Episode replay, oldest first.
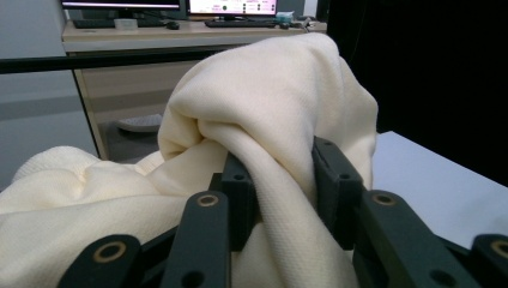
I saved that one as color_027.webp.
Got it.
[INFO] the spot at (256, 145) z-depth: 8.7 cm.
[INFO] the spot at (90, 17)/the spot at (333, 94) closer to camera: The spot at (333, 94).
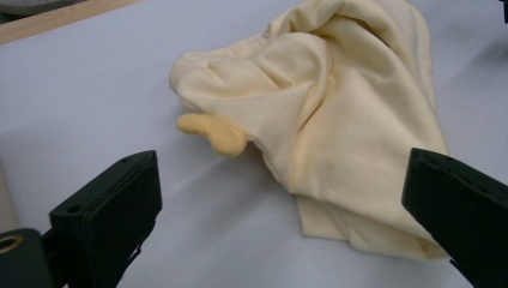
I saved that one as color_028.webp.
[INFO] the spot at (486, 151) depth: 21.9 cm.
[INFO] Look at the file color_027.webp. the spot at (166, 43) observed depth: 124.8 cm.
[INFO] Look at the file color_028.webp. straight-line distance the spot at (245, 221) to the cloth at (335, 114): 9.5 cm.
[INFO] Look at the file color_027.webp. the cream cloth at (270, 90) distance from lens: 9.3 cm.
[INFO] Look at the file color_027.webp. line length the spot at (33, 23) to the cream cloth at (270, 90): 135.0 cm.
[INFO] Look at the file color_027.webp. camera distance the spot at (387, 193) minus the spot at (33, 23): -94.5 cm.
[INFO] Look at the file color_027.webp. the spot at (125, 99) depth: 133.1 cm.
